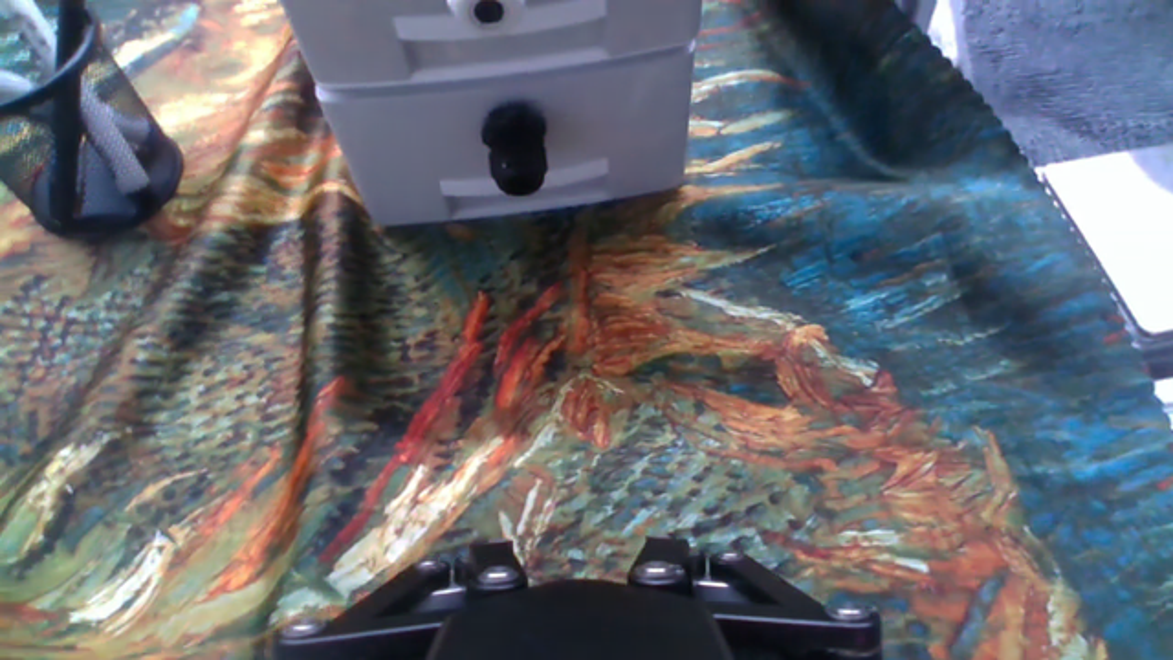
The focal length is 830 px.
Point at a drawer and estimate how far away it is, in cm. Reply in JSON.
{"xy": [613, 103], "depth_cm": 37.6}
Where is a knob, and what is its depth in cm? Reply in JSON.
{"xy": [510, 131], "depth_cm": 35.6}
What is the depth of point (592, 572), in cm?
33.1
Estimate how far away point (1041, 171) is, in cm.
41.2
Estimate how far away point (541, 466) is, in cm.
35.3
